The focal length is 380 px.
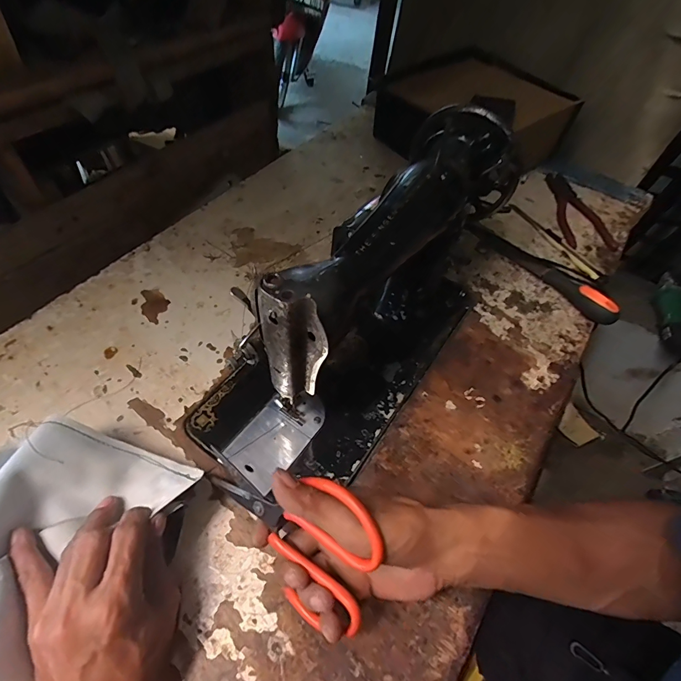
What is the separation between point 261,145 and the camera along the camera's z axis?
0.816 metres

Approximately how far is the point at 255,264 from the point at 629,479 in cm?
131.9

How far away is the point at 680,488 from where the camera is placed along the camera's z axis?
111.1 centimetres

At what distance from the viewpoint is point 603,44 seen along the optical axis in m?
0.722

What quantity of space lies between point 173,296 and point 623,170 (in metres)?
0.932

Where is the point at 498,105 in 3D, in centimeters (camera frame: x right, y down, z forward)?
(28.1, -41.7, 68.3)

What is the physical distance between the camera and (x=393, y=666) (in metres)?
0.298

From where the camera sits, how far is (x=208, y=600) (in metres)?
0.316

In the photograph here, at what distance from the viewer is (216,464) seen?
0.380 meters

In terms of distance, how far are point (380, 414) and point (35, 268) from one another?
0.554 m

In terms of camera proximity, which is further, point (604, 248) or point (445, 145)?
point (604, 248)

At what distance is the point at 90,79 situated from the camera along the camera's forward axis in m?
0.531

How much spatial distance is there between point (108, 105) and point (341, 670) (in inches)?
28.20

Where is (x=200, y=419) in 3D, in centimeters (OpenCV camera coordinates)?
(-14.7, 8.3, 40.4)

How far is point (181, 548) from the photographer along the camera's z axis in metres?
0.334

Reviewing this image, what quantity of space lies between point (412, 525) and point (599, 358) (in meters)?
1.140

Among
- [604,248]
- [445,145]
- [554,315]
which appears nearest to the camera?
[445,145]

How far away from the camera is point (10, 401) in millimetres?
403

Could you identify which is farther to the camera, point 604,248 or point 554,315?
point 604,248

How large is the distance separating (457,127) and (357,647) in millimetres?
502

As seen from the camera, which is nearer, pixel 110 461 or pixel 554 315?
pixel 110 461

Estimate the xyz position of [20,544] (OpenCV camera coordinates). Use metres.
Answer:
(-0.236, 0.151, 0.285)

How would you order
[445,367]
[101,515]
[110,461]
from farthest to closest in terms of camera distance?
[445,367] > [110,461] > [101,515]
